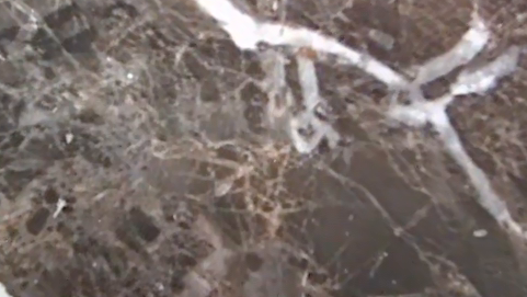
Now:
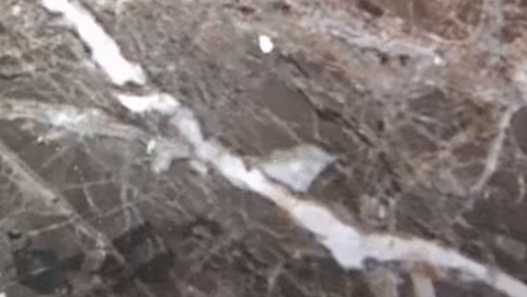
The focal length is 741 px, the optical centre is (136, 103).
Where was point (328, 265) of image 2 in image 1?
[226, 46]
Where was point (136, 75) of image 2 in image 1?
out of view
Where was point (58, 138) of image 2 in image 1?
out of view
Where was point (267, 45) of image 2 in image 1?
out of view
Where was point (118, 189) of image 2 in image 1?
out of view
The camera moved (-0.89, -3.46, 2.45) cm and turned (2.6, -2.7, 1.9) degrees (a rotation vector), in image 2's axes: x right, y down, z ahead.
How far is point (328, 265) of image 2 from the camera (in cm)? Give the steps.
Same point in image 1: (226, 46)
Lens distortion: small, but non-square pixels can throw off triangulation
Estimated depth ≈ 14.4 cm
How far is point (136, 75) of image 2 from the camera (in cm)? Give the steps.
Same point in image 1: out of view, so can't triangulate
Estimated depth ≈ 15.0 cm
